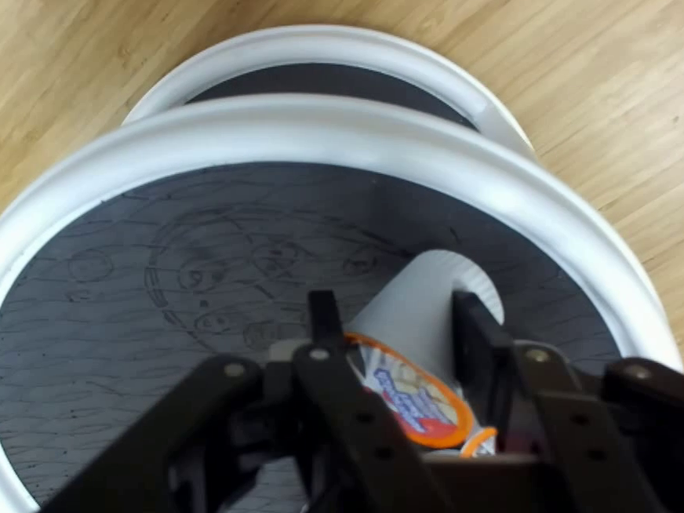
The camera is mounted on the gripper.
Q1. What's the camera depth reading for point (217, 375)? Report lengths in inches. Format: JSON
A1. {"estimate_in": 4.5}

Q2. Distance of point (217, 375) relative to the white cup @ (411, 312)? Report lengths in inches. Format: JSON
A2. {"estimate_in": 2.8}

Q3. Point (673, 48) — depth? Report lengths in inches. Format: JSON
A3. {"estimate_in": 12.9}

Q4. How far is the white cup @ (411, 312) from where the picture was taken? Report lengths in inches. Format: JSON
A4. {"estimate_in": 6.6}

